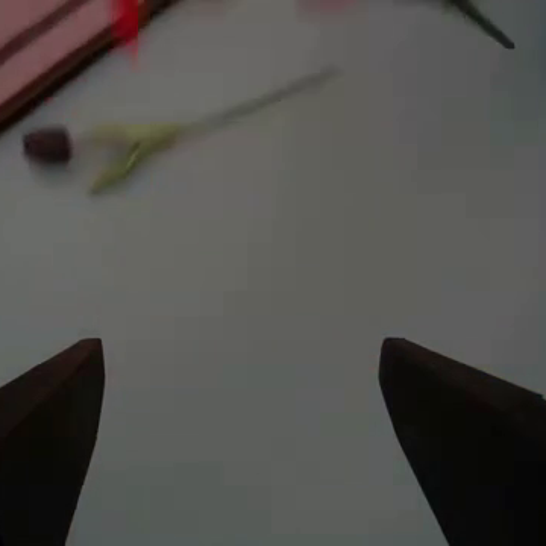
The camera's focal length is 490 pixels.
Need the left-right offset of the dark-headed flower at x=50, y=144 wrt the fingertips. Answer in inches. left by 6.0 in
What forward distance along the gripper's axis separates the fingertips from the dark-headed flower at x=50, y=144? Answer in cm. ~37.7 cm
